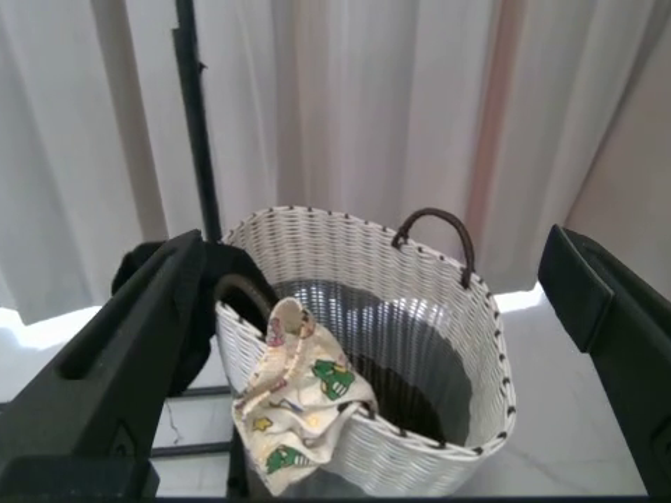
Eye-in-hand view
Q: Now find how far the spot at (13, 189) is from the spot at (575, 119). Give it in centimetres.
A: It comes to 126.7 cm.
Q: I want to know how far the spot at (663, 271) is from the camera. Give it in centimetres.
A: Roughly 97.2 cm from the viewpoint.
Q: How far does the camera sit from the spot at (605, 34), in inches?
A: I'd estimate 36.9 in.
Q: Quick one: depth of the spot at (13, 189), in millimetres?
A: 985 mm from the camera.
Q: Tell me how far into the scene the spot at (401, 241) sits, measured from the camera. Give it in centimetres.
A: Estimated at 70.4 cm.
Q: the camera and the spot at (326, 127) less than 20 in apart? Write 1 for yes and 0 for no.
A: 0
